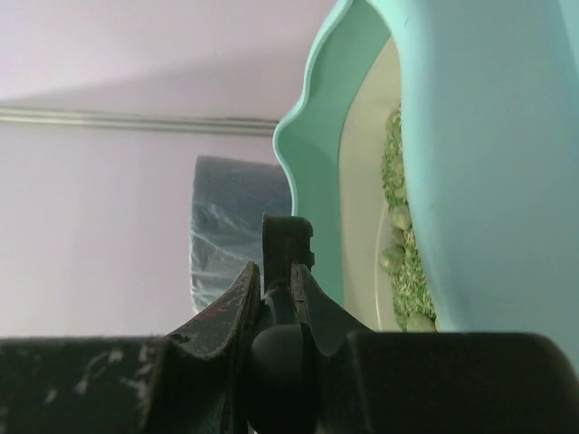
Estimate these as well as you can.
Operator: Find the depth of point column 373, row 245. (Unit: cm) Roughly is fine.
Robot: 44
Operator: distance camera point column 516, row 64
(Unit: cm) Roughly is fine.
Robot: 14
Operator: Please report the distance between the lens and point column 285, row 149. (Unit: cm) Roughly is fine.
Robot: 41
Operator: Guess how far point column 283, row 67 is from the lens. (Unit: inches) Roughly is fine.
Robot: 30
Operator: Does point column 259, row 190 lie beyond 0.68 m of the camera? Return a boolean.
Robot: false
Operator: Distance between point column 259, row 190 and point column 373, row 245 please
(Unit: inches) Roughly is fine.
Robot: 6
